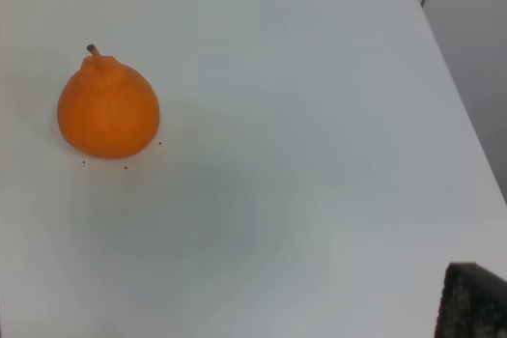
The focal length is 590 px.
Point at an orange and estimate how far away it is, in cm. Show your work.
Position in the image: (108, 110)
Opposite edges: (86, 153), (134, 68)
Span in pixels = √((134 − 86)² + (153 − 68)²) = 98 px
Real span ≈ 7.6 cm
Depth = focal length × real span ÷ span in pixels = 590 × 7.6 ÷ 98 = 45.8 cm
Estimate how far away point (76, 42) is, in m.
0.581
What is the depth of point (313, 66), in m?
0.565
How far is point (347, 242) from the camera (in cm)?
43.5
